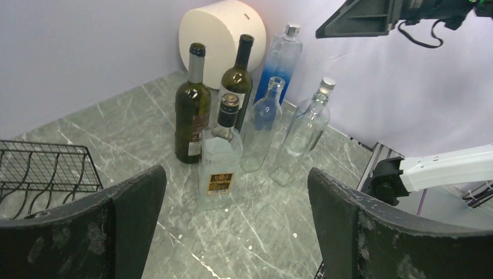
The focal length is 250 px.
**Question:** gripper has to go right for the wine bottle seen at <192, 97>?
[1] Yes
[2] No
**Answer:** 2

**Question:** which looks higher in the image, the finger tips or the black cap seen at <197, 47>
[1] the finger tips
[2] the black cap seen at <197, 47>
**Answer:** 2

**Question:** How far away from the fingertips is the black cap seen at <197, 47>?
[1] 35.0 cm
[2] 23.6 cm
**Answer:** 1

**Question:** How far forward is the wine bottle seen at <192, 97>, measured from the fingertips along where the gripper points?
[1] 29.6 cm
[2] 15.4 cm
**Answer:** 1

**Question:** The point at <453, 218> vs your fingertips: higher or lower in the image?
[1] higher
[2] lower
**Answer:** 2

